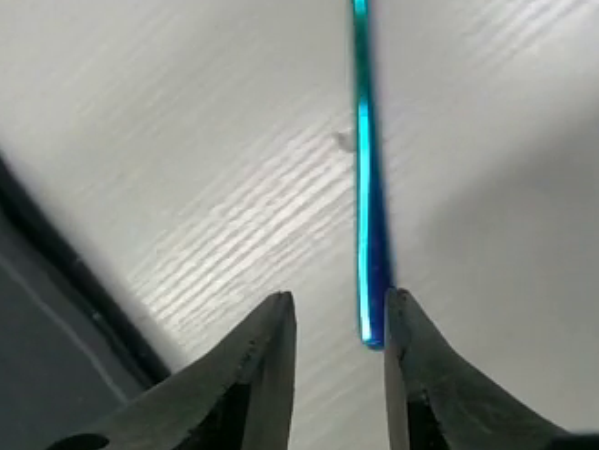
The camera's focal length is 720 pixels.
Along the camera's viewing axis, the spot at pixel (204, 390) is 0.094 m out.
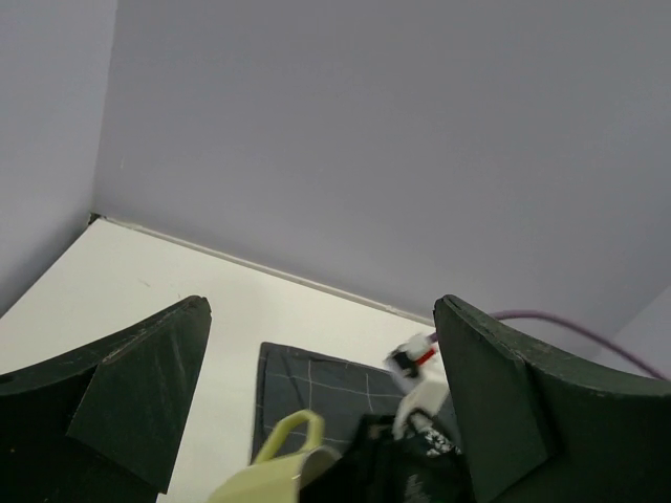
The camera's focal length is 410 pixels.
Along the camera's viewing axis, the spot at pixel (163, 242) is 0.743 m out.
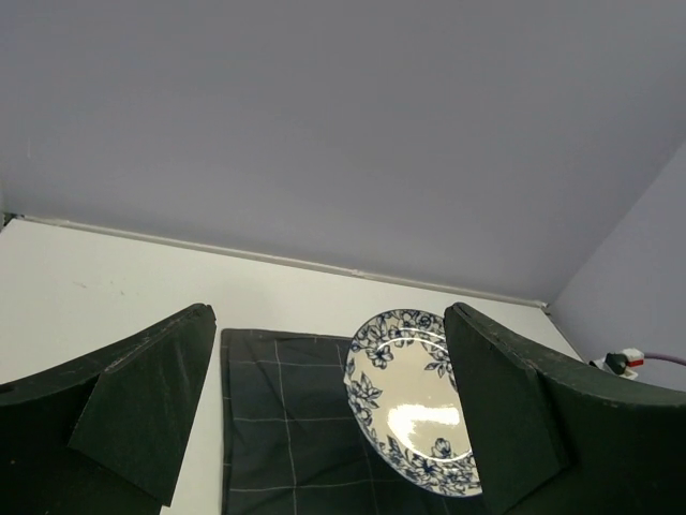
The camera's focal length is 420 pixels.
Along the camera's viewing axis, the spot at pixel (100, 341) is 0.524 m out.
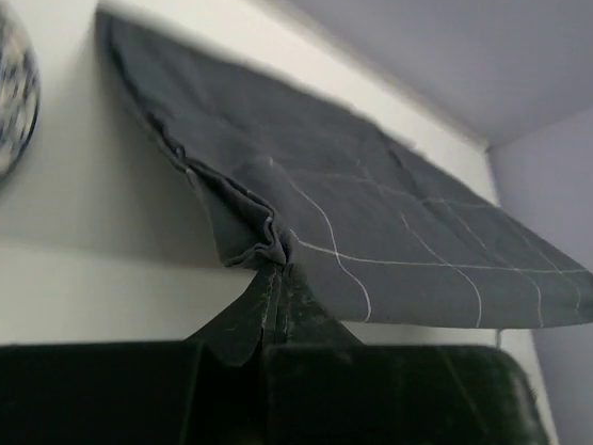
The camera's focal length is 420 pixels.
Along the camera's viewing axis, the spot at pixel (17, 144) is 0.289 m out.
